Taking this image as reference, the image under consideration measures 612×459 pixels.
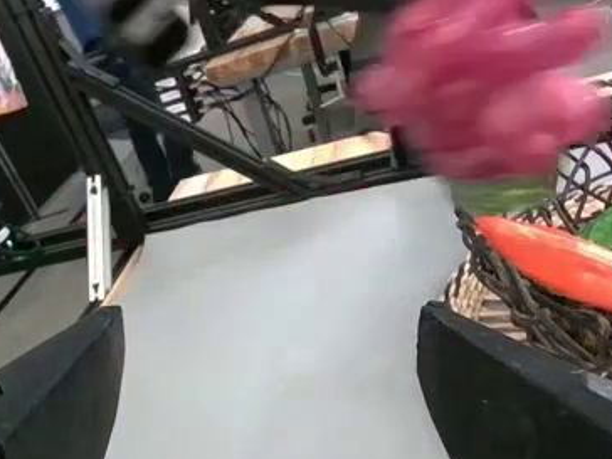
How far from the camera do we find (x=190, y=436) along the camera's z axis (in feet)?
1.25

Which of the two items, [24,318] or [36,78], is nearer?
[36,78]

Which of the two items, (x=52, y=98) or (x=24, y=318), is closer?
(x=52, y=98)

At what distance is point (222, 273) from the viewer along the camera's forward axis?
1.820ft

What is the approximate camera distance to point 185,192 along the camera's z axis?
75.8cm

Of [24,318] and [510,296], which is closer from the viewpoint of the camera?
[510,296]

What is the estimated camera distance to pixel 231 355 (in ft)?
1.45

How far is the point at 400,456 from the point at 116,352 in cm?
27.0

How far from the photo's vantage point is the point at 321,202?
2.016ft

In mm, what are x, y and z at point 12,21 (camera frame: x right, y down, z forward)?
(-304, -218, 534)

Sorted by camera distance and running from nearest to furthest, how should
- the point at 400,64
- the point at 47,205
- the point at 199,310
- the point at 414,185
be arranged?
1. the point at 400,64
2. the point at 199,310
3. the point at 414,185
4. the point at 47,205

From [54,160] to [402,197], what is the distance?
11.265ft

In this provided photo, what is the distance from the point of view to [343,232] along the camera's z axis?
1.802 feet

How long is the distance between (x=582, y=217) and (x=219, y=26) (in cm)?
154.0

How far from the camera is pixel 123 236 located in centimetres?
65.7

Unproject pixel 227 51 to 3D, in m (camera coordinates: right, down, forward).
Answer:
(-0.237, -0.534, 1.633)

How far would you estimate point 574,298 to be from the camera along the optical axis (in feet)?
0.90

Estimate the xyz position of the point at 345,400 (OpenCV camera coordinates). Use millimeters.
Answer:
(25, 115, 371)

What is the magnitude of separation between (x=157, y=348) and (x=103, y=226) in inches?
8.08

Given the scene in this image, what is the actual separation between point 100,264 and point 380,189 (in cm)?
32.4

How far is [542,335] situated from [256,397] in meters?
0.21

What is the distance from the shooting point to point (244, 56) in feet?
5.12

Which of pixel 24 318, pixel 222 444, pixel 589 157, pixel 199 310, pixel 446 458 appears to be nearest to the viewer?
pixel 446 458
